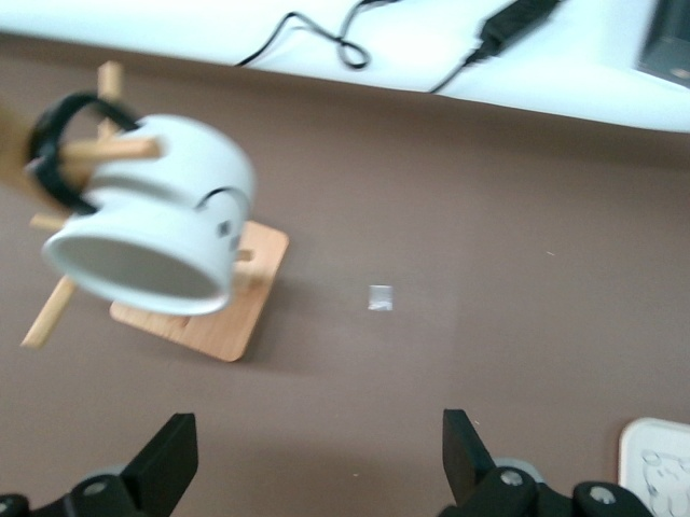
TCP to the wooden block at (x=219, y=334) along tool axis = 298 millimetres.
the small pale scrap at (x=380, y=293) left-right relation to gripper = Right.
sideways alignment to the wooden block at (x=219, y=334) = Left: 134 millimetres.
the small pale scrap at (x=380, y=293) offset from the gripper tips along pointing direction = 330 millimetres.
